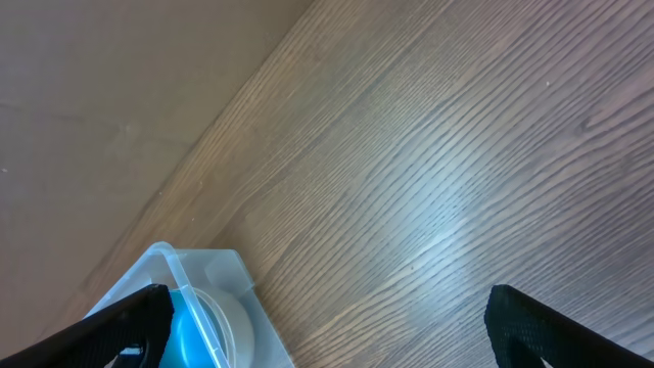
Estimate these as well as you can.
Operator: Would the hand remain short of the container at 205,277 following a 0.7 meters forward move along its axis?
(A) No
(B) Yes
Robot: (A) No
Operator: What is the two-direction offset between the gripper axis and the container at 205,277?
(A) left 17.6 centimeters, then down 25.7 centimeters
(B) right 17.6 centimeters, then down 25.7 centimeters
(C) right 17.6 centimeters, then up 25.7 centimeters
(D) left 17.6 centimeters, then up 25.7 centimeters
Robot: (A) left 17.6 centimeters, then down 25.7 centimeters
